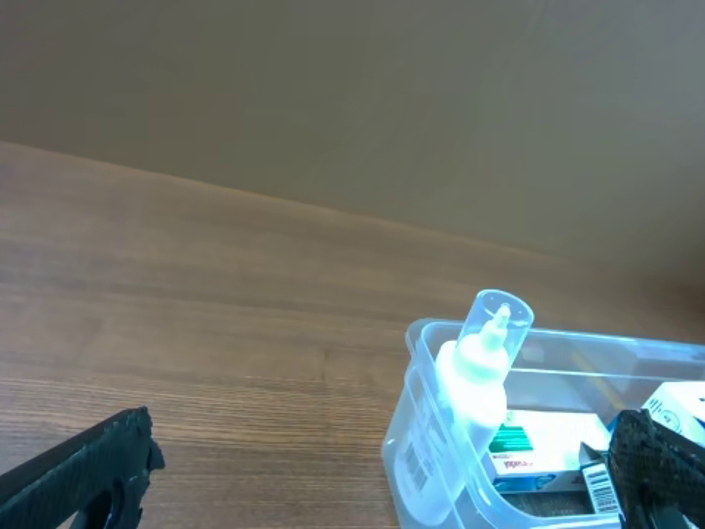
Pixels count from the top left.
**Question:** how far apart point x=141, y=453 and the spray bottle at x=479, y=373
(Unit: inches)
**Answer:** Around 6.8 in, point to point.

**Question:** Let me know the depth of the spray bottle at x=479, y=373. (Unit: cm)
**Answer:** 23.1 cm or so.

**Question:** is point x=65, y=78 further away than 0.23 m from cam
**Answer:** Yep

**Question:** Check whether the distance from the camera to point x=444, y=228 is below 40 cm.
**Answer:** Nope

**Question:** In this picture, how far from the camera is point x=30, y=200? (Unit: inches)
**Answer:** It's about 18.1 in away.

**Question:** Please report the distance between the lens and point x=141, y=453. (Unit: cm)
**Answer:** Its depth is about 9.4 cm.

